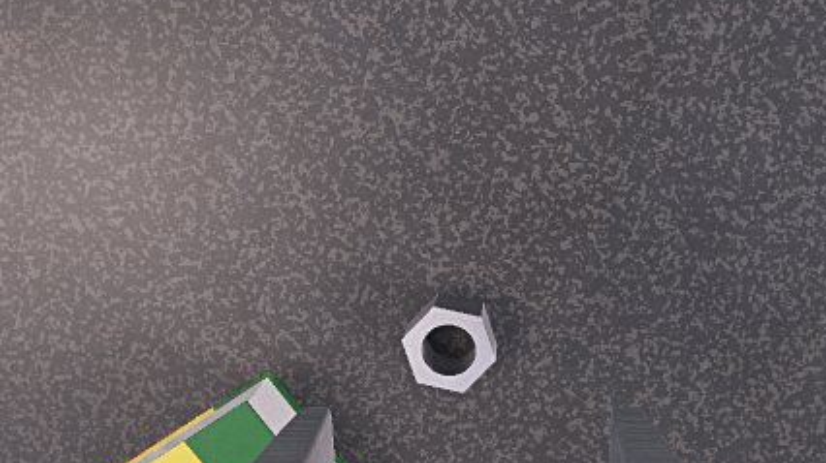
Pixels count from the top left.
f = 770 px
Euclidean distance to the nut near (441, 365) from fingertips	7.7 centimetres
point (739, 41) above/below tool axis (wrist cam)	8.2 centimetres up
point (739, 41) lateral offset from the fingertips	7.6 centimetres right
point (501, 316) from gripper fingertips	8.2 centimetres
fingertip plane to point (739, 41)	8.2 centimetres
